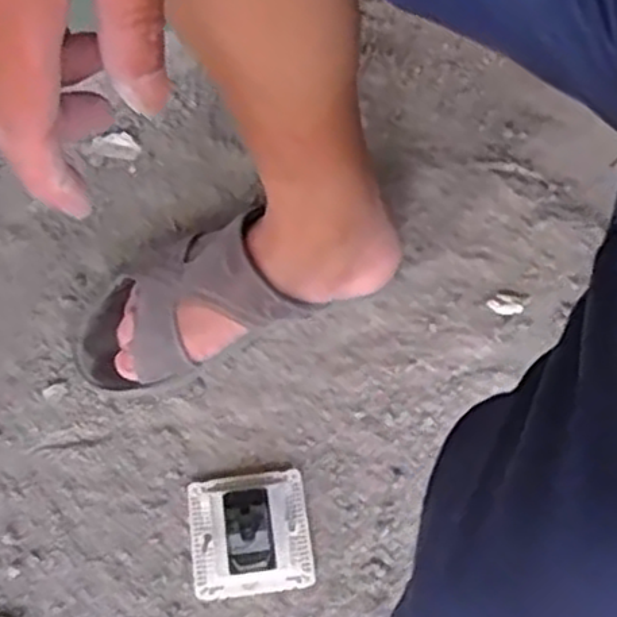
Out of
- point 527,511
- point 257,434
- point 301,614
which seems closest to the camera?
point 527,511

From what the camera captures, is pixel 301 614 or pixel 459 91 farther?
pixel 459 91

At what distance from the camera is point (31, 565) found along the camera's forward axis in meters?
0.625

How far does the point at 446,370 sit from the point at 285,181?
217mm

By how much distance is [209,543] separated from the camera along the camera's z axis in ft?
2.034

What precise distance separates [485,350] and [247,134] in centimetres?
28.5

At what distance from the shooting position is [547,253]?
0.749 metres

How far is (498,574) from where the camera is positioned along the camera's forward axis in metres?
0.257

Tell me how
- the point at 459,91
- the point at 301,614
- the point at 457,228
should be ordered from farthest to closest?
the point at 459,91 > the point at 457,228 > the point at 301,614

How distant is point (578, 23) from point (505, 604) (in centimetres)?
29.0

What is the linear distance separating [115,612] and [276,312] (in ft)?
0.770

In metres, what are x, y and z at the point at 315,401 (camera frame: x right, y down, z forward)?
(0.005, 0.070, 0.683)

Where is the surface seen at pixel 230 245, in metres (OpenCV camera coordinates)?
(-0.058, -0.047, 0.656)

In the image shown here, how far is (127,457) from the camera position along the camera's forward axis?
2.173ft

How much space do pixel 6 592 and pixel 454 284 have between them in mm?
409

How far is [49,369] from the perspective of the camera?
2.279ft

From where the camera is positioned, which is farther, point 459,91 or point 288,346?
point 459,91

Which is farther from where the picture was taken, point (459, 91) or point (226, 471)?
point (459, 91)

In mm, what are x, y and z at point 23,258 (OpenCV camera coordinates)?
(-239, -42, 742)

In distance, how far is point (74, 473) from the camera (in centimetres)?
65.6

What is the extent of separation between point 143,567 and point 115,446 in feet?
0.305

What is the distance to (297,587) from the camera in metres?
0.615

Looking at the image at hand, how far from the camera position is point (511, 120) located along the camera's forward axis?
811mm
